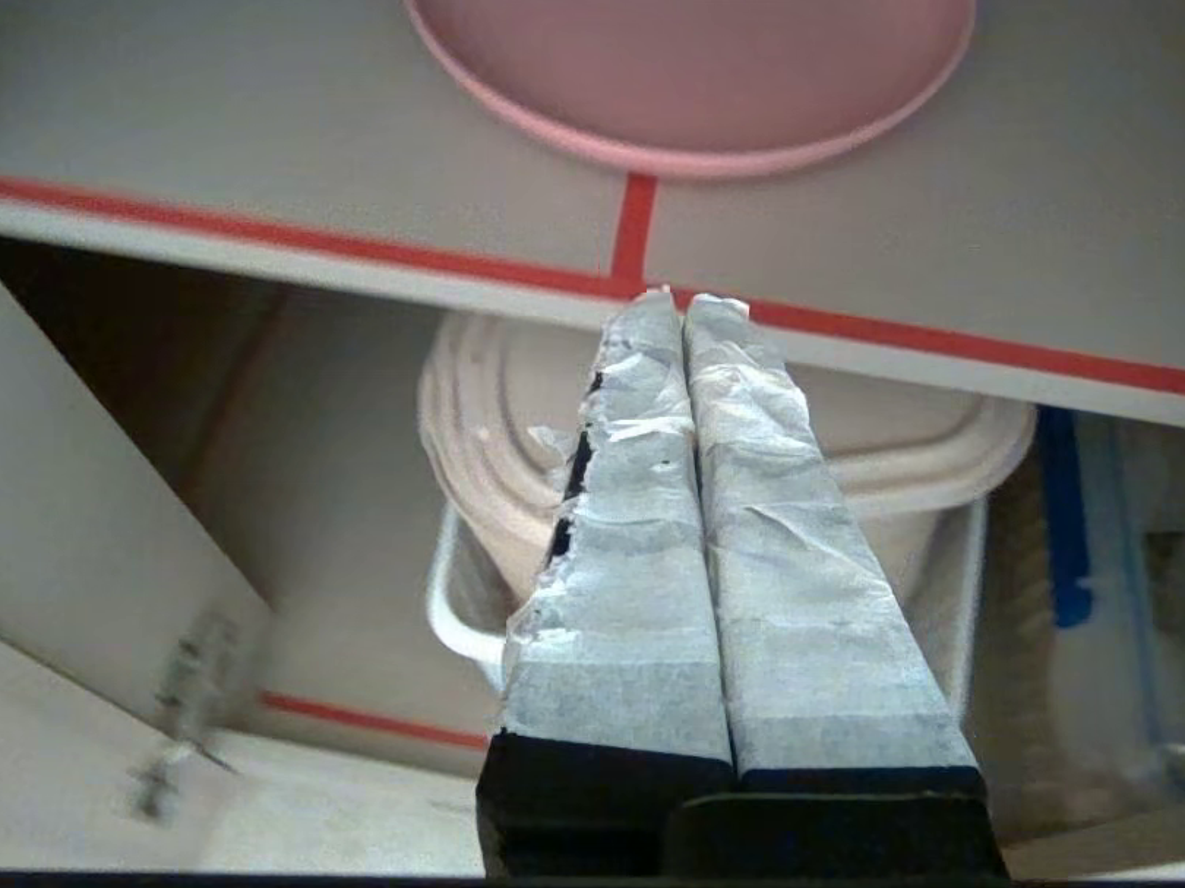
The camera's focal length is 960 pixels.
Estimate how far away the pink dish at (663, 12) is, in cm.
32.6
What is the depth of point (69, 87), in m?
0.318
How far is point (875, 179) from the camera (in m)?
0.316
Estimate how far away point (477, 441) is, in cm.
37.6
